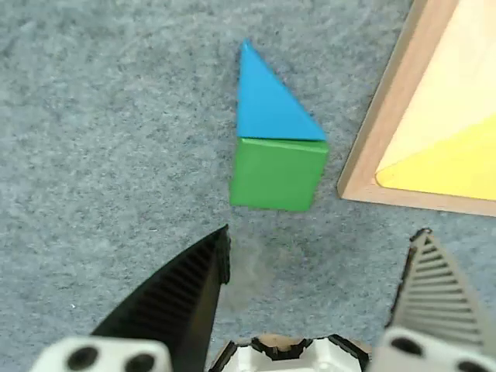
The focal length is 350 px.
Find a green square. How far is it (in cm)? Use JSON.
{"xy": [277, 173], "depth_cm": 14.0}
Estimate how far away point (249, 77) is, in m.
0.116
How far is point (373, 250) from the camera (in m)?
0.188
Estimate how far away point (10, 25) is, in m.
0.113
